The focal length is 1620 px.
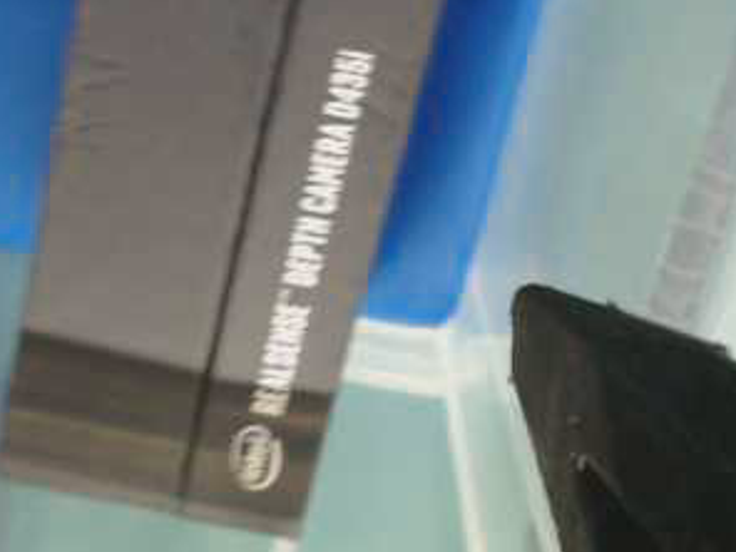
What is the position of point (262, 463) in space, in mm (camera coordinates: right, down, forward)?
(-17, 30, 259)

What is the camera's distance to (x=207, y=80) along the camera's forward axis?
0.236 m

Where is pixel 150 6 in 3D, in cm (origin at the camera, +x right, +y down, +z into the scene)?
(-3.1, -3.9, 23.2)

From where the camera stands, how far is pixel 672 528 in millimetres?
124

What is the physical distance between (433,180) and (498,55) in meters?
0.029

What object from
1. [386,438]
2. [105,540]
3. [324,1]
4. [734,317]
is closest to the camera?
[734,317]

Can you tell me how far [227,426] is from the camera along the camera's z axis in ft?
0.842

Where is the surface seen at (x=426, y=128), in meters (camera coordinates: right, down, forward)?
(0.012, -0.030, 0.332)

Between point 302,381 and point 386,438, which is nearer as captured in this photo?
point 302,381

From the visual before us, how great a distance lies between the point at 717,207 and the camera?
208 millimetres

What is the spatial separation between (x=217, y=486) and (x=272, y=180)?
0.174 ft

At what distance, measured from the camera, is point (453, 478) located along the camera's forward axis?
322 millimetres

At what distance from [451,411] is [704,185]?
0.142m

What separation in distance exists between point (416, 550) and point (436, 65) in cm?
9.8

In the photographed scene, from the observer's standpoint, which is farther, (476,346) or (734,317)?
(476,346)

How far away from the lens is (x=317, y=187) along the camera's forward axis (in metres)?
0.242

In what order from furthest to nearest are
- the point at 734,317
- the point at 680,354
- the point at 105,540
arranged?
the point at 105,540
the point at 734,317
the point at 680,354

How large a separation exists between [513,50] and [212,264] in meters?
0.104

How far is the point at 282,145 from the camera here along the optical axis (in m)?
0.239

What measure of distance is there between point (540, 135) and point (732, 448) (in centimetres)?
21.6

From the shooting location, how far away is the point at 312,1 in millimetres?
232

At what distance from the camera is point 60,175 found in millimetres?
241

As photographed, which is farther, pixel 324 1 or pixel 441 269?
pixel 441 269
